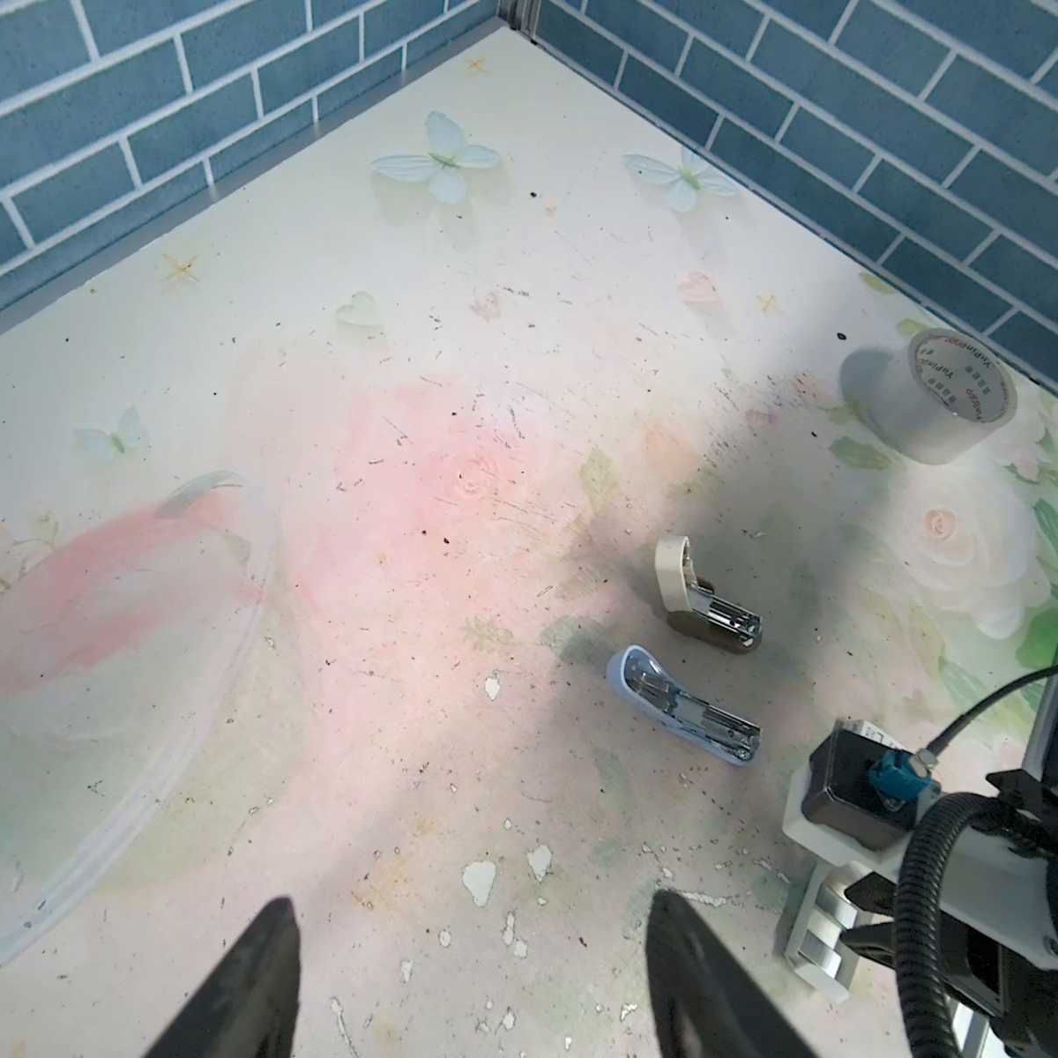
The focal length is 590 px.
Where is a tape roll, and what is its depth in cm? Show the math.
Location: (942, 394)
Endpoints: (899, 356), (978, 441)
Span in pixels = sqrt((978 - 899)^2 + (441 - 356)^2) = 116 px
Real span ≈ 8.4 cm
Depth = focal length * real span / span in pixels = 590 * 8.4 / 116 = 42.7 cm
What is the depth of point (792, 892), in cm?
34.6
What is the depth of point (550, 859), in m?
0.33
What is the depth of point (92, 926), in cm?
29.4
